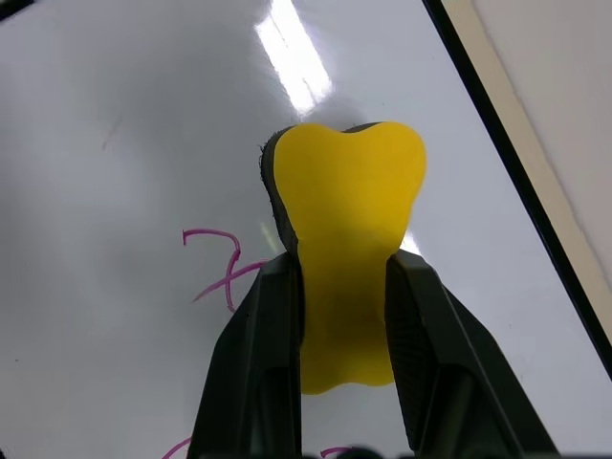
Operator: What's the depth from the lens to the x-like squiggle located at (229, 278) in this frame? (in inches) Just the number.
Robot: 5.0
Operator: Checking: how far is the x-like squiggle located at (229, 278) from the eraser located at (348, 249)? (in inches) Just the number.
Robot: 2.0
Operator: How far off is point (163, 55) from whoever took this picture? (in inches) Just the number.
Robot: 4.5
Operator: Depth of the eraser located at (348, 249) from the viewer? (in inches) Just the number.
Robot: 3.5
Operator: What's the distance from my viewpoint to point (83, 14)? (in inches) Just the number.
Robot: 4.3
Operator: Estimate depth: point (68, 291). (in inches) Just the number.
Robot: 4.8
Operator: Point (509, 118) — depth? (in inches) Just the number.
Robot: 4.9
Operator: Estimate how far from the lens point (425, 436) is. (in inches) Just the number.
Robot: 2.8
